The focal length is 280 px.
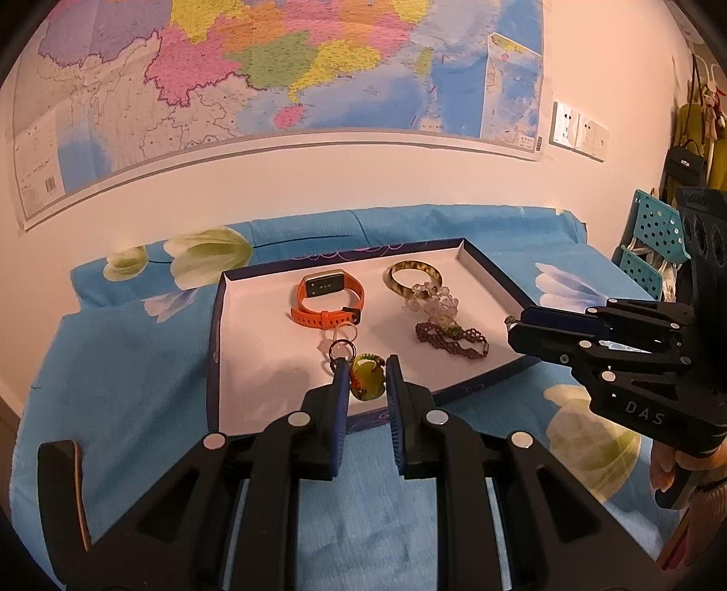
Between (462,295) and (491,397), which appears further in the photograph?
(462,295)

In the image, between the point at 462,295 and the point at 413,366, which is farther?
the point at 462,295

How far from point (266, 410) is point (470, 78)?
1.520 ft

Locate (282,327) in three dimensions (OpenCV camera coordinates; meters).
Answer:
(-0.077, 0.031, 0.249)

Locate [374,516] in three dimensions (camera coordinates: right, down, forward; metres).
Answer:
(0.006, 0.136, 0.130)

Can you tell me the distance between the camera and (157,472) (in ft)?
0.415

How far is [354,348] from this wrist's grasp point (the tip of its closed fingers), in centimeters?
10.1

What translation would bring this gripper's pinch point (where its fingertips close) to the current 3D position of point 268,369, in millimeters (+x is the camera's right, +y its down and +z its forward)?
(-78, 27, 82)

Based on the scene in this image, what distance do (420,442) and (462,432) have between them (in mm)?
13

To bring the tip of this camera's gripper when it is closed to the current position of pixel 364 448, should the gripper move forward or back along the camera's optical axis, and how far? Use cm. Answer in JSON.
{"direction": "forward", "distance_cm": 3.8}

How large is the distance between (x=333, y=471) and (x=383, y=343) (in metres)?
0.177

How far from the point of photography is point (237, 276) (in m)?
0.276

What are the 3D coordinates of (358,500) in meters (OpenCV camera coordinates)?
(-0.004, 0.128, 0.139)

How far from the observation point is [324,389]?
98 mm

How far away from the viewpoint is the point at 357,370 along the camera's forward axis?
121 mm

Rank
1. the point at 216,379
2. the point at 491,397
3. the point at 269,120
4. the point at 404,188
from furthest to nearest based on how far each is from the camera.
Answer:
the point at 404,188, the point at 269,120, the point at 491,397, the point at 216,379

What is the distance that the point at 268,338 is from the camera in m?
0.238

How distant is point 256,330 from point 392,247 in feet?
0.578

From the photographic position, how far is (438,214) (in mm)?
396

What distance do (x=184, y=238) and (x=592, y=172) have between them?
0.820 meters

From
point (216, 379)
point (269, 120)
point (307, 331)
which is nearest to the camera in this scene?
point (216, 379)

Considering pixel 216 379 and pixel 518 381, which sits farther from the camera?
pixel 518 381

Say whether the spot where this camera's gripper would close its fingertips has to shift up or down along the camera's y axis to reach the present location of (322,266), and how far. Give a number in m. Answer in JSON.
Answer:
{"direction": "up", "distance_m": 0.064}

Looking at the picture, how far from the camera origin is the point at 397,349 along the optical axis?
237mm

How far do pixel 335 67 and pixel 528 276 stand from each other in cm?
36.6

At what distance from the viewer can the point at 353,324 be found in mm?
256

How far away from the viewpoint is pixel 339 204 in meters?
0.362
